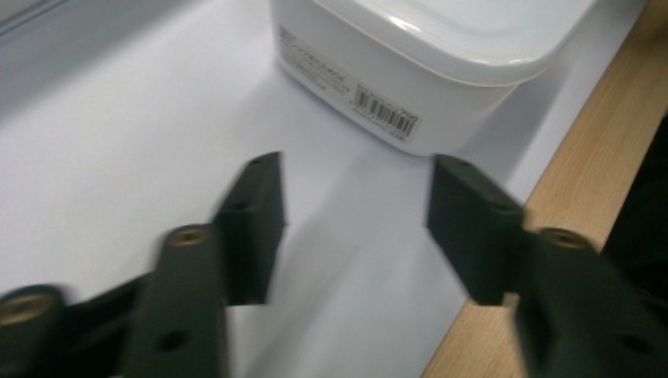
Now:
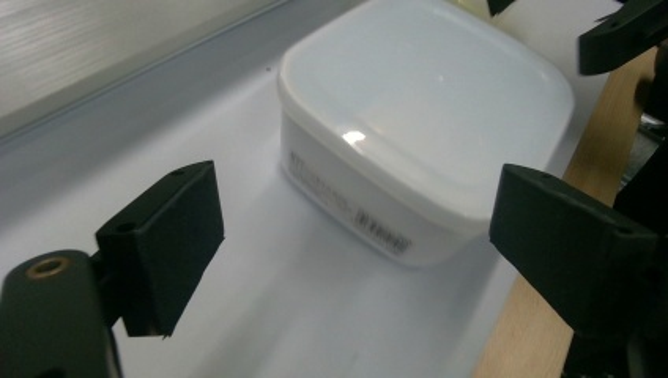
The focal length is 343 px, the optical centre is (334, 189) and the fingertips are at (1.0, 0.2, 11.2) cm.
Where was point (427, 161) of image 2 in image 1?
[431, 5]
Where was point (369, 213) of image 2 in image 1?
[369, 88]
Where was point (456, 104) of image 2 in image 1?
out of view
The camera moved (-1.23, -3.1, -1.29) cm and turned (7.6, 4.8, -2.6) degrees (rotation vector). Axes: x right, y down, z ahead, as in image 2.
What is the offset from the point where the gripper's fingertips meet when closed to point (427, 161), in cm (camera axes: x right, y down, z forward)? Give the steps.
Match in image 1: (431, 5)
Lens distortion: small
Corrected for the turn = (431, 5) rotated by (-7.6, -4.8, 2.6) degrees = (403, 66)
Parallax in y = 66 − 161 = -95 px
Pixels from centre = 66 − 189 = -123 px
Depth = (focal length × move down − pixels from centre × move ahead) ÷ parallax = (343 × (-3.1) − (-123) × (-1.29)) ÷ (-95) = (-1063.3 − 158.67) ÷ (-95) = -1221.97 ÷ (-95) = 12.9 cm
Right of the camera = (x − centre x) × depth ÷ focal length = (427 − 334) × 12.9 ÷ 343 = 3.5 cm
Down from the camera = (y − centre y) × depth ÷ focal length = (161 − 189) × 12.9 ÷ 343 = -1.1 cm
Offset = (right, down, depth) − fingertips = (3.5, -1.1, 12.9) − (1.0, 0.2, 11.2) = (2.5, -1.3, 1.7) cm
Between the fingers? no
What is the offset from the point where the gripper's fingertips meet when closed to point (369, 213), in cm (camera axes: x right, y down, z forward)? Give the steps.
Match in image 1: (369, 88)
Lens distortion: small
Corrected for the turn = (369, 88) rotated by (-7.6, -4.8, 2.6) degrees = (343, 137)
Parallax in y = 137 − 213 = -76 px
Pixels from centre = 137 − 189 = -52 px
Depth = (focal length × move down − pixels from centre × move ahead) ÷ parallax = (343 × (-3.1) − (-52) × (-1.29)) ÷ (-76) = (-1063.3 − 67.08) ÷ (-76) = -1130.38 ÷ (-76) = 14.9 cm
Right of the camera = (x − centre x) × depth ÷ focal length = (369 − 334) × 14.9 ÷ 343 = 1.5 cm
Down from the camera = (y − centre y) × depth ÷ focal length = (213 − 189) × 14.9 ÷ 343 = 1.0 cm
Offset = (right, down, depth) − fingertips = (1.5, 1.0, 14.9) − (1.0, 0.2, 11.2) = (0.5, 0.8, 3.7) cm
Between the fingers? no
